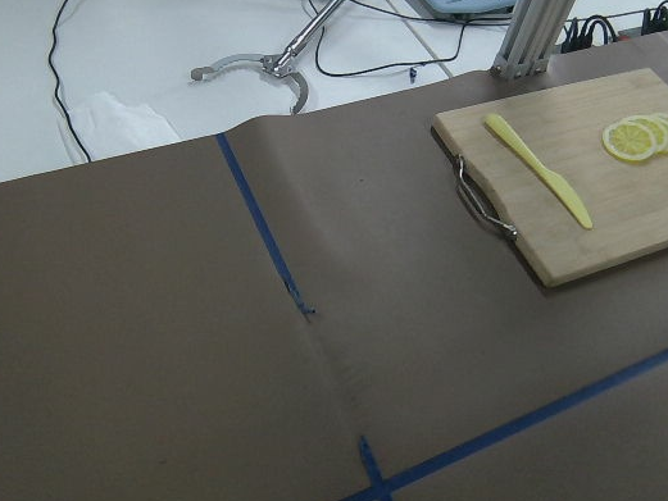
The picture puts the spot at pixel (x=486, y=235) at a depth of 60.7 cm.
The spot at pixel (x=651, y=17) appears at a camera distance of 98.5 cm.
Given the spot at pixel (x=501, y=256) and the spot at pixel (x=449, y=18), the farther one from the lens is the spot at pixel (x=449, y=18).
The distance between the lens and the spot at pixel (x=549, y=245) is 58.3 cm.
